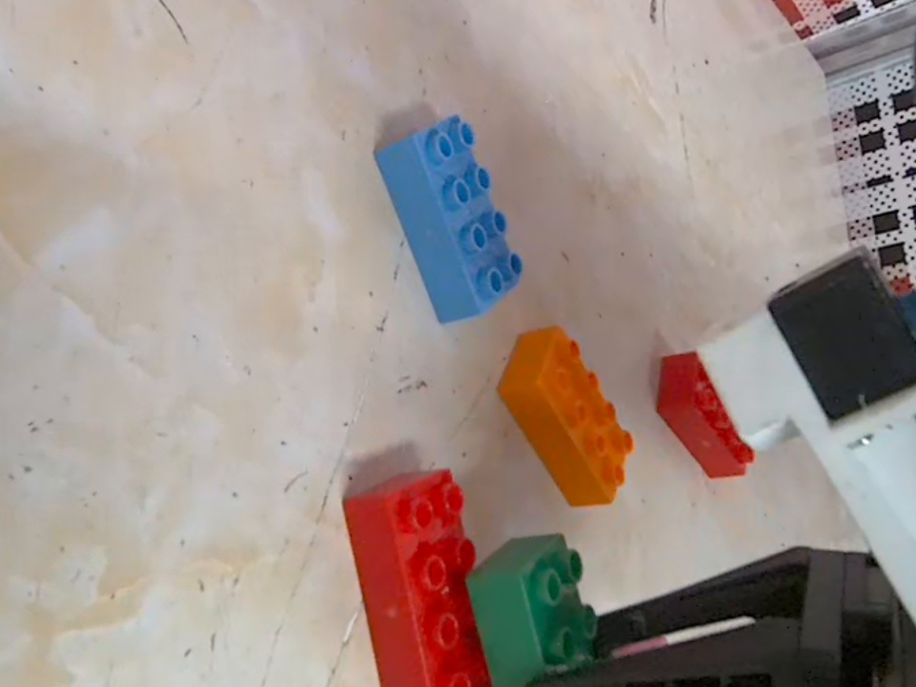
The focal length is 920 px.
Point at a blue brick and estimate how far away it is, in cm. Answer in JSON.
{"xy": [451, 217], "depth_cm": 32.1}
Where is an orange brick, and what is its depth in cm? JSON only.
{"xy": [567, 415], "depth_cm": 35.1}
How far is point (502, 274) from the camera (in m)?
0.328
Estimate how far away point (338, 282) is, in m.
0.296
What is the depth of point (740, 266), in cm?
58.8
